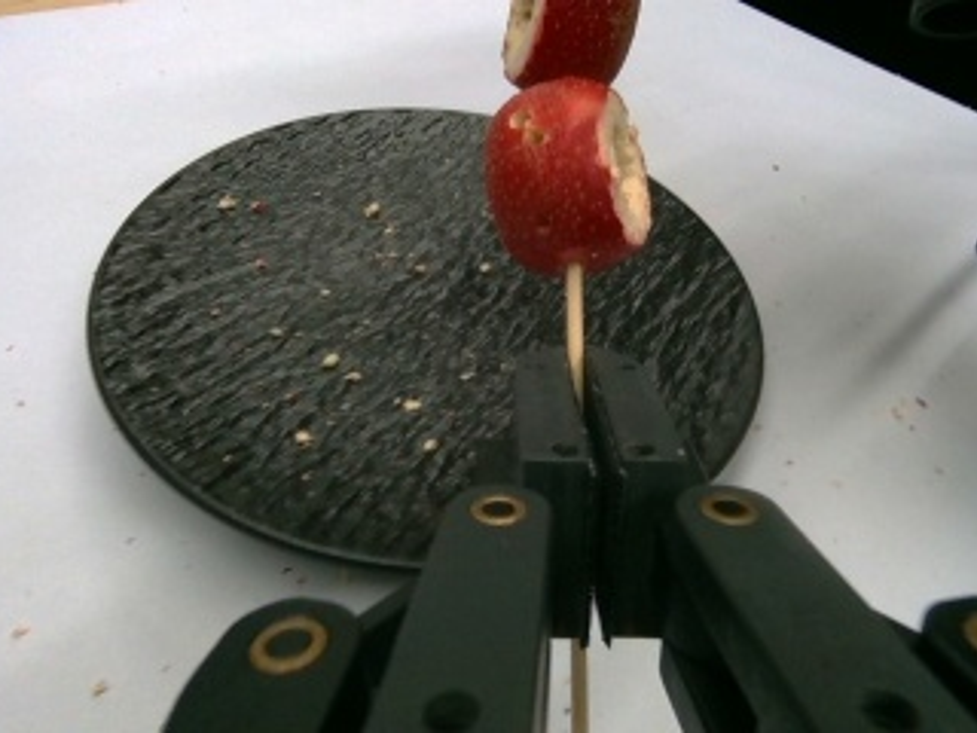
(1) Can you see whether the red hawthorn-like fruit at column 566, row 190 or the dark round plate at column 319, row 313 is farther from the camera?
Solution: dark round plate
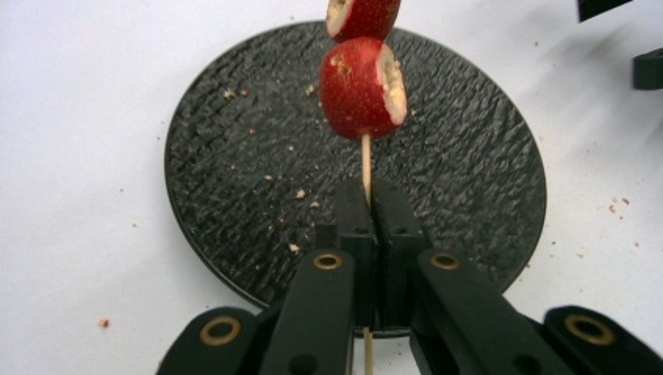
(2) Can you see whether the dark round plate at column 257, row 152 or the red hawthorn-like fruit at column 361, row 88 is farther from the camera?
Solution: dark round plate
